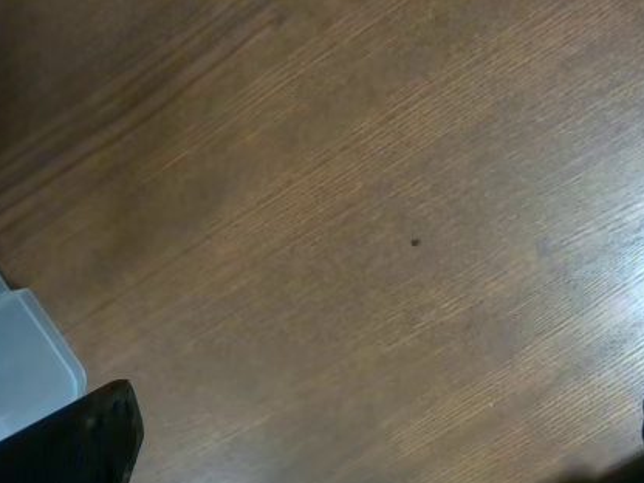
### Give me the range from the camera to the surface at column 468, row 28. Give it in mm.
Looks like 249 mm.

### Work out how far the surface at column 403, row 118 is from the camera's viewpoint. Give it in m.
Roughly 0.263 m.

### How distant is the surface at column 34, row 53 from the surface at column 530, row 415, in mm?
Just about 344 mm.

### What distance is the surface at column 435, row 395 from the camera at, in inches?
Approximately 11.3 in.

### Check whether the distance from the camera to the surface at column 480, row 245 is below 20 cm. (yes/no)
No.

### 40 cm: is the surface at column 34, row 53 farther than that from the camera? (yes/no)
No.

